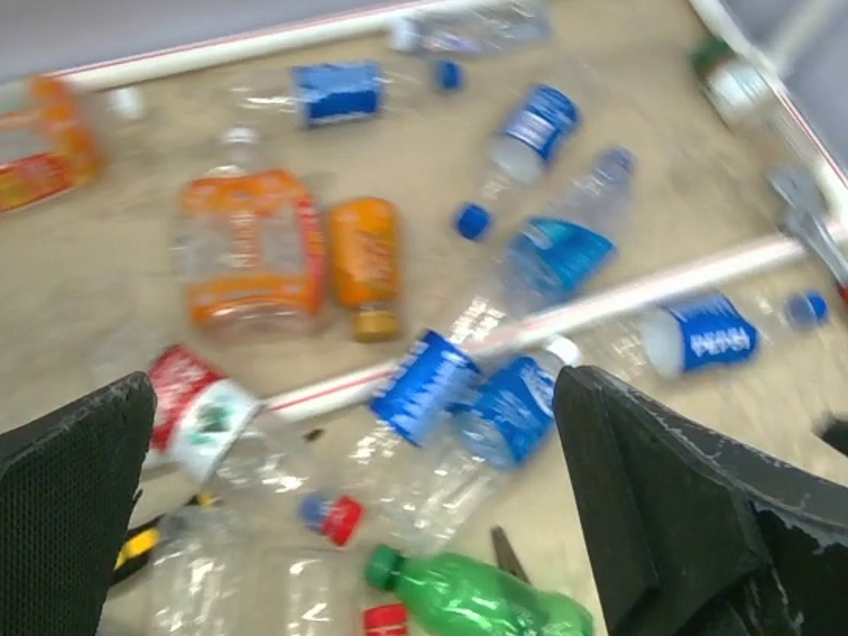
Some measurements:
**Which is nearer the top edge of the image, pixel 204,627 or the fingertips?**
The fingertips are closer to the top edge than pixel 204,627.

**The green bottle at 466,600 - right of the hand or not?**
yes

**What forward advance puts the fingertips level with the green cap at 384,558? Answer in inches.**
Roughly 3.4 in ahead of the tips.

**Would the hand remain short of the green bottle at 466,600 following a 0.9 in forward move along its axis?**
yes

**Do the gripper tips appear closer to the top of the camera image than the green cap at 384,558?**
Yes.

